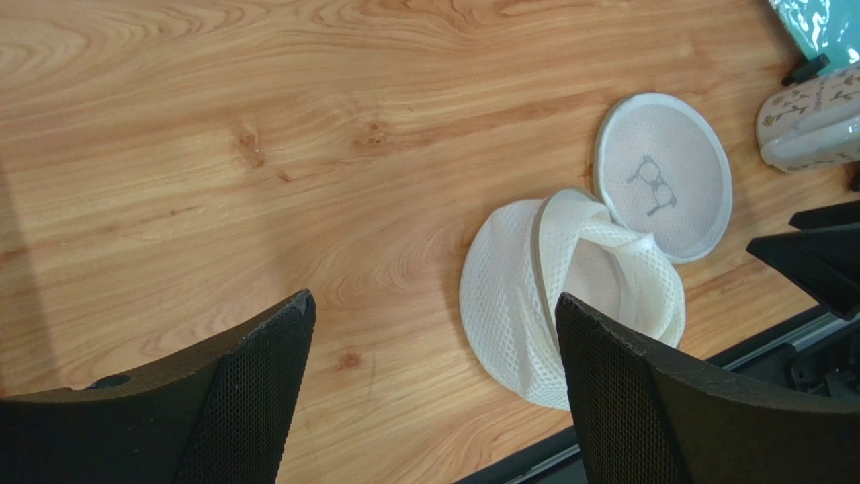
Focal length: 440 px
Query: Left of the end effector or right of it, where's the white perforated basket at pixel (551, 247)?
Result: right
Query: Along the approach axis only, how far from the fingertips to the mug at pixel (807, 125)? Round it. Write numbers in words.
Result: twenty-six centimetres
Query: Sideways distance, fingertips to the mug at pixel (807, 125)? Round it. Write numbers in words.
Result: thirty-four centimetres right
